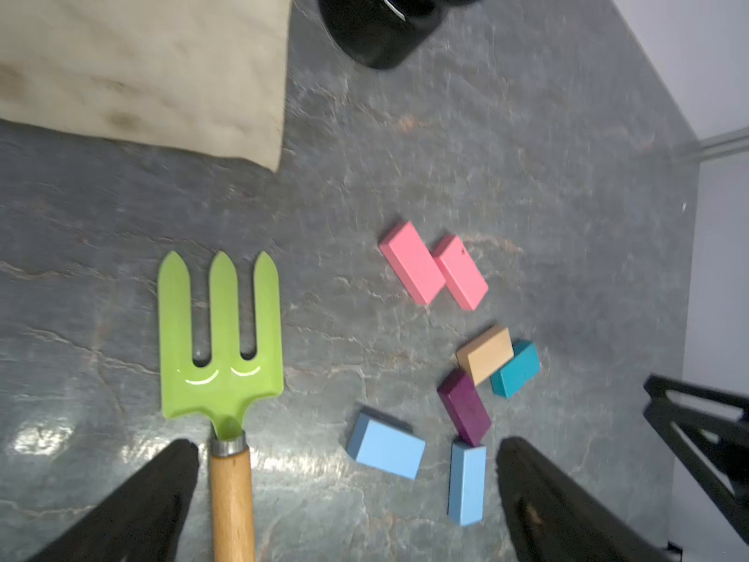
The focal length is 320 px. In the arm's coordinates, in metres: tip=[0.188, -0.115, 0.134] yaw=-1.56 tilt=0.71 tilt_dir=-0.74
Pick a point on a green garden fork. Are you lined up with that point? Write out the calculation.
Green garden fork: pixel (216, 389)
Going straight down, the gripper lands at: (245, 368)
Gap right in the picture ~ -0.016 m
Gap up in the picture ~ -0.010 m
Picture right, in the arm's axes = (cos(yaw), sin(yaw)) = (cos(-1.56), sin(-1.56)) = (0.011, -1.000)
Picture up, in the arm's axes = (-sin(yaw), cos(yaw)) = (1.000, 0.011)
Move = gap right * picture right + gap up * picture up = -0.016 * (0.011, -1.000) + (-0.010) * (1.000, 0.011) = (-0.010, 0.016) m
New position = tip + move = (0.188, -0.115) + (-0.010, 0.016) = (0.178, -0.099) m
Distance to move = sqrt((-0.010)**2 + 0.016**2) = 0.019 m
Lined up (within 0.02 m)? 0.019 < 0.02, so yes
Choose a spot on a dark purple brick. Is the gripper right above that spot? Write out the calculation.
Dark purple brick: pixel (457, 391)
Going straight down, the gripper lands at: (245, 368)
Gap right in the picture ~ 0.180 m
Gap up in the picture ~ -0.039 m
Picture right, in the arm's axes = (cos(yaw), sin(yaw)) = (cos(-1.56), sin(-1.56)) = (0.011, -1.000)
Picture up, in the arm's axes = (-sin(yaw), cos(yaw)) = (1.000, 0.011)
Move = gap right * picture right + gap up * picture up = 0.180 * (0.011, -1.000) + (-0.039) * (1.000, 0.011) = (-0.037, -0.180) m
New position = tip + move = (0.188, -0.115) + (-0.037, -0.180) = (0.151, -0.295) m
Distance to move = sqrt((-0.037)**2 + (-0.180)**2) = 0.184 m
Lined up (within 0.02 m)? 0.184 >= 0.02, so no
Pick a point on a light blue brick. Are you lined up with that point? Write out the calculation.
Light blue brick: pixel (382, 446)
Going straight down, the gripper lands at: (245, 368)
Gap right in the picture ~ 0.098 m
Gap up in the picture ~ -0.064 m
Picture right, in the arm's axes = (cos(yaw), sin(yaw)) = (cos(-1.56), sin(-1.56)) = (0.011, -1.000)
Picture up, in the arm's axes = (-sin(yaw), cos(yaw)) = (1.000, 0.011)
Move = gap right * picture right + gap up * picture up = 0.098 * (0.011, -1.000) + (-0.064) * (1.000, 0.011) = (-0.063, -0.099) m
New position = tip + move = (0.188, -0.115) + (-0.063, -0.099) = (0.125, -0.214) m
Distance to move = sqrt((-0.063)**2 + (-0.099)**2) = 0.117 m
Lined up (within 0.02 m)? 0.117 >= 0.02, so no
